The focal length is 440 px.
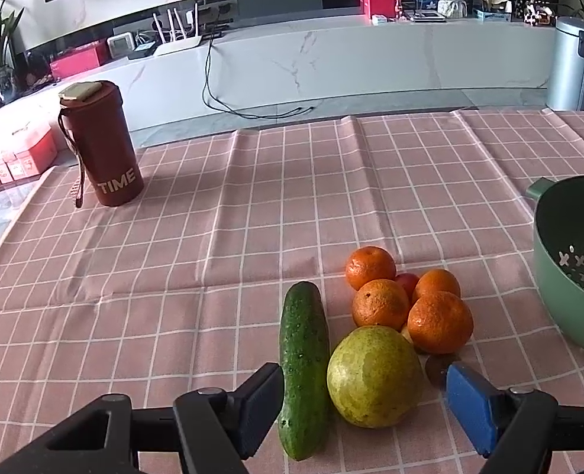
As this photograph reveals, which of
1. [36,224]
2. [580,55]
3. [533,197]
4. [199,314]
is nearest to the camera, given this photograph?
[533,197]

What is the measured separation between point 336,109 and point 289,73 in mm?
252

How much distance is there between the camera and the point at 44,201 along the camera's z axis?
25.10 inches

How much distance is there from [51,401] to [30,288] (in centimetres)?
18.3

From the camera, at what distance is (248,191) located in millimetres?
550

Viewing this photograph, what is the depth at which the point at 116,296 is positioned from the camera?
0.435 metres

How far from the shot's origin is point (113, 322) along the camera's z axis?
407mm

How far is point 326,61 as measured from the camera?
67.27 inches

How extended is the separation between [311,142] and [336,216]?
0.610 ft

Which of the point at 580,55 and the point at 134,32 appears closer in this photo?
the point at 580,55

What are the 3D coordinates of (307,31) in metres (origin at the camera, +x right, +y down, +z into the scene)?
(0.039, -0.822, 1.635)

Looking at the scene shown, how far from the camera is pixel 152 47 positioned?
1.768m

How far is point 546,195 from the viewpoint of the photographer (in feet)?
1.113

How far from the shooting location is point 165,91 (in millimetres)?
1756

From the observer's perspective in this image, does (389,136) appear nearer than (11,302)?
No

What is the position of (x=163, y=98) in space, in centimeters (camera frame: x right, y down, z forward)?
(-56.4, -58.8, 177.5)

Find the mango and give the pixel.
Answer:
(374,377)

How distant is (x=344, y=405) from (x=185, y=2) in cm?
196.2
